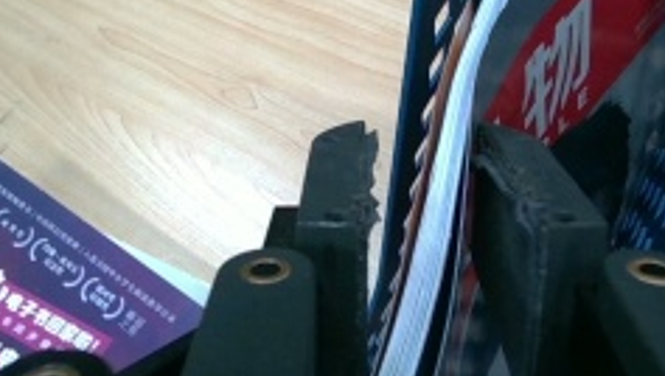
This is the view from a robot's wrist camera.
**Estimate the depth separation of point (144, 144) relative to point (211, 329).
[A] 18.4 centimeters
[B] 9.3 centimeters
[C] 36.4 centimeters**
C

**Compute the norm of the vector from point (144, 144) to point (352, 304).
[A] 37.5 centimeters
[B] 63.9 centimeters
[C] 22.0 centimeters
[D] 108.8 centimeters**
A

**What's the range from the camera to point (262, 228)?
[A] 38.8 centimeters
[B] 21.7 centimeters
[C] 69.7 centimeters
[D] 125.0 centimeters**
A

**Hey, which is nearer the camera, point (113, 166) or point (503, 172)?
[A] point (113, 166)
[B] point (503, 172)**
B

**which of point (352, 304) and point (141, 343) does the camera see from farther away
[A] point (141, 343)
[B] point (352, 304)**
A

